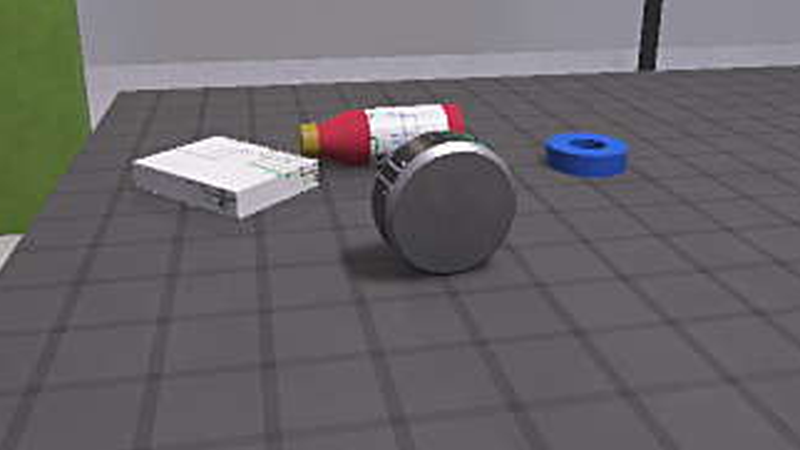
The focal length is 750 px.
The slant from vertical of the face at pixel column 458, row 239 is 0°.
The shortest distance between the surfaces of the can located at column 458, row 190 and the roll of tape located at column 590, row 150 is 17.1cm.
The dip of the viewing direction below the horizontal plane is 23°.
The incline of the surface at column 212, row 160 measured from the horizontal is 0°.
